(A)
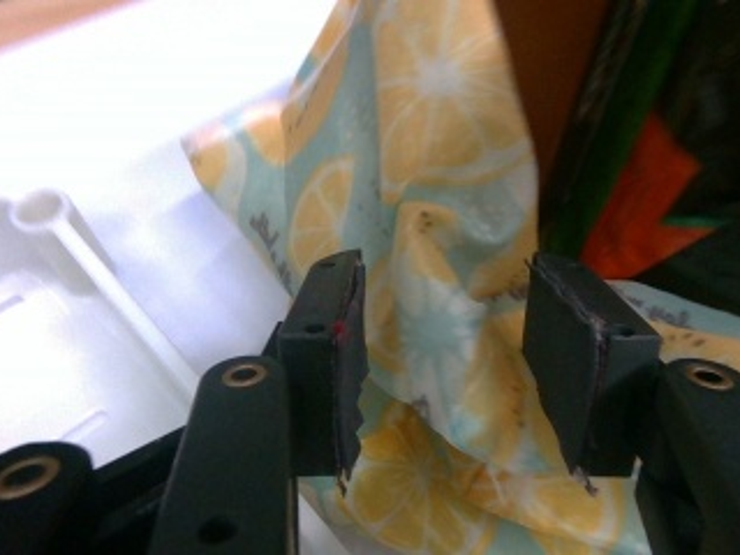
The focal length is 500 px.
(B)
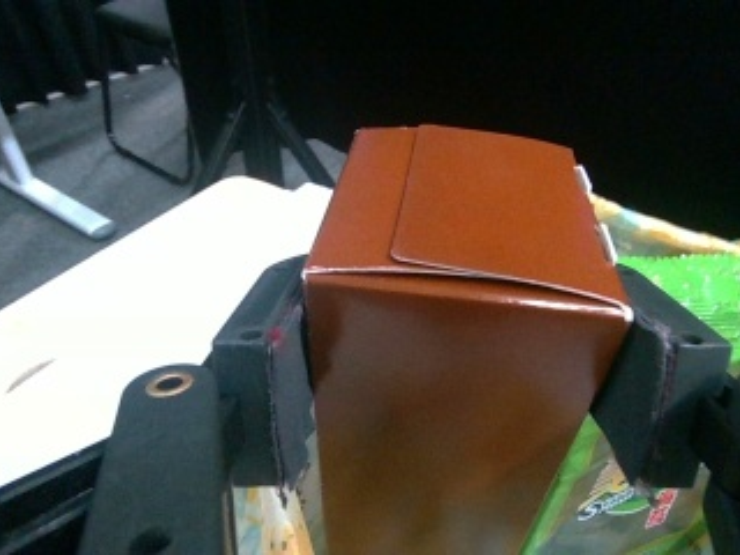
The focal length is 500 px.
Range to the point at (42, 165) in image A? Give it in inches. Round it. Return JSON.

{"estimate_in": 9}

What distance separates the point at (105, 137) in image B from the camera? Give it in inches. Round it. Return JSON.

{"estimate_in": 69}

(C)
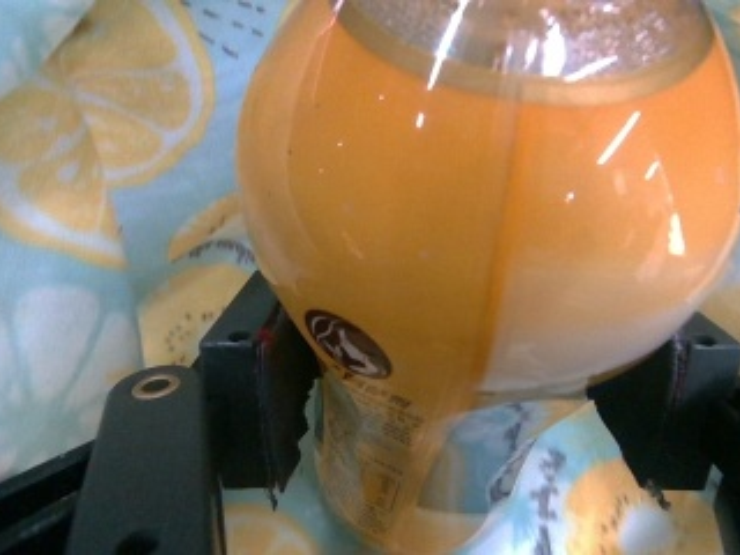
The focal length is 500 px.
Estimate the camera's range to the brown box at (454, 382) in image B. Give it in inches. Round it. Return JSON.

{"estimate_in": 3}

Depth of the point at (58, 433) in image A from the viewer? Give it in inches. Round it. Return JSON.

{"estimate_in": 6}

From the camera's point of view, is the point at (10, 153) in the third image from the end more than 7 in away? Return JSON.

{"estimate": true}

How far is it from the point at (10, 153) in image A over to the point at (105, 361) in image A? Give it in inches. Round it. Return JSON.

{"estimate_in": 5}

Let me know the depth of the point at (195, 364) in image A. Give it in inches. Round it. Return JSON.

{"estimate_in": 7}

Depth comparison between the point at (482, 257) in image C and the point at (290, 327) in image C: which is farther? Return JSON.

{"estimate": "point at (290, 327) in image C"}

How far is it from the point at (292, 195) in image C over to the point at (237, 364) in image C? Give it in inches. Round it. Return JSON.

{"estimate_in": 1}

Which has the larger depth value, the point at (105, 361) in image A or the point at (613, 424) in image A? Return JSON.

{"estimate": "point at (105, 361) in image A"}

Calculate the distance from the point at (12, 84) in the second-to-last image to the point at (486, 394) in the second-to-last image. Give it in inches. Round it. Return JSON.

{"estimate_in": 89}

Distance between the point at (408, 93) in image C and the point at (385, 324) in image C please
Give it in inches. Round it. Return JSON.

{"estimate_in": 1}

